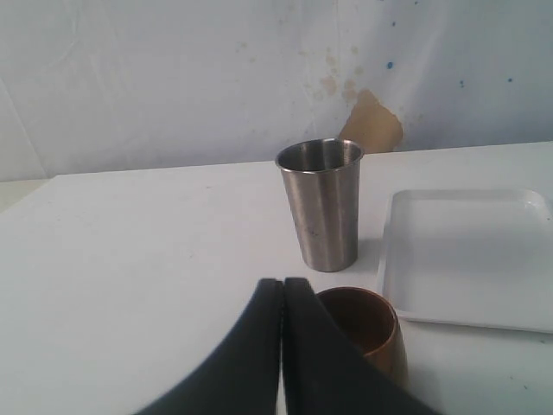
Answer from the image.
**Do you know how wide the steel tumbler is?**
66 mm

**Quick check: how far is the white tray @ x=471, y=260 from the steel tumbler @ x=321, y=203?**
163 mm

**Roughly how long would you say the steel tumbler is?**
136 mm

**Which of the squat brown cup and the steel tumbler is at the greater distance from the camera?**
the steel tumbler

